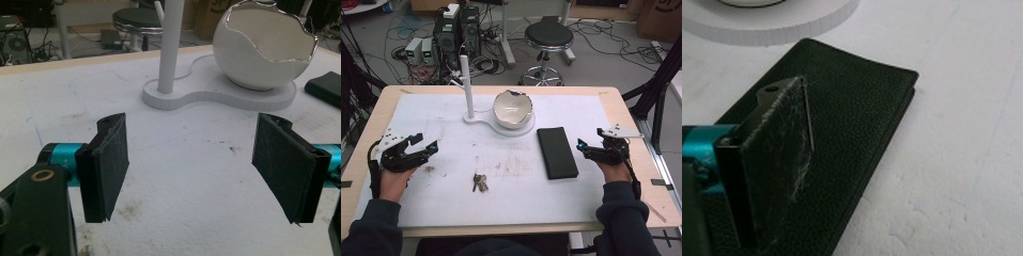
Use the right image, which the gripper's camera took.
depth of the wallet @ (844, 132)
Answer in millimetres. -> Looks like 199 millimetres.
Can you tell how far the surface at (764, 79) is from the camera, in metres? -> It's 0.231 metres away.
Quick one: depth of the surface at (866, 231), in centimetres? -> The depth is 17.8 centimetres.
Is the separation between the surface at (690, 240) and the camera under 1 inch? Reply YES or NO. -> NO
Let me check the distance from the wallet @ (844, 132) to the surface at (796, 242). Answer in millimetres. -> About 65 millimetres.
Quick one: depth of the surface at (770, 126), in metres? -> Close to 0.091 metres.
